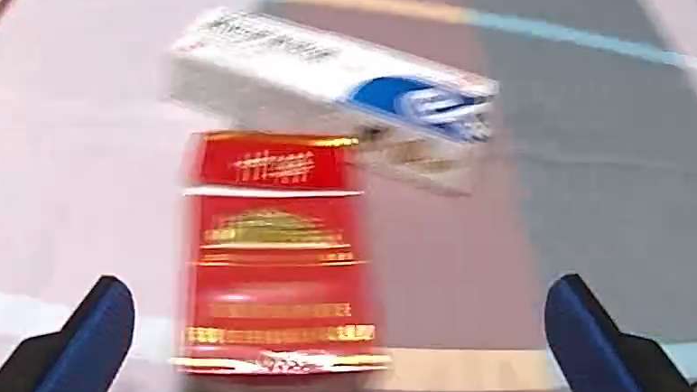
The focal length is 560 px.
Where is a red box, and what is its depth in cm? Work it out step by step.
Position in the image: (280, 265)
Edges: (185, 259), (367, 260)
Size in pixels = sqrt((367 - 185)^2 + (260 - 259)^2) = 182 px
Physical size: about 5.5 cm
Distance from the camera = focal length * physical size / size in pixels = 560 * 5.5 / 182 = 16.9 cm
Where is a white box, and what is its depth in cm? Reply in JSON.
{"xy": [332, 93], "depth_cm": 21.7}
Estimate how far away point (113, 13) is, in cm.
27.6
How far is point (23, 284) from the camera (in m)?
0.164
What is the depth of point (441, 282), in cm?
18.8
